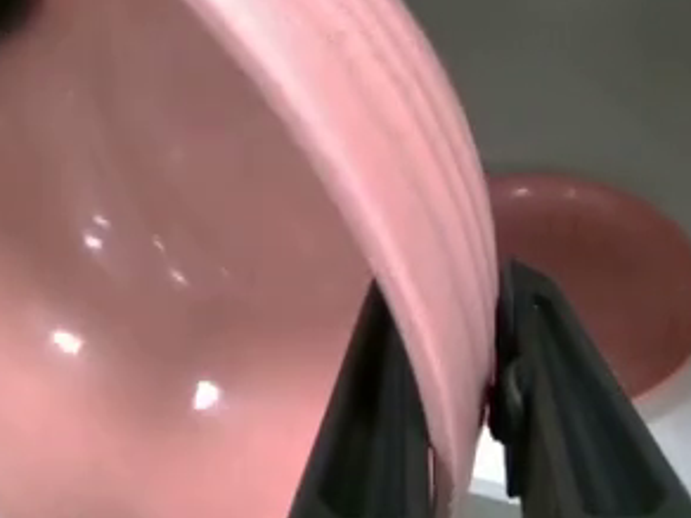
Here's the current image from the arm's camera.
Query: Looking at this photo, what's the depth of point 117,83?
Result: 14.6 cm
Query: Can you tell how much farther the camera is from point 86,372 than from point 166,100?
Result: 2.7 cm
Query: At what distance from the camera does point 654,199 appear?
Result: 41.2 cm
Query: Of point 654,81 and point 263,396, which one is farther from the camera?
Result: Point 654,81
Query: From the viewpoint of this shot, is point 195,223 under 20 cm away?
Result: Yes
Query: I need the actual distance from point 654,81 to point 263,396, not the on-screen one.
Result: 40.8 cm
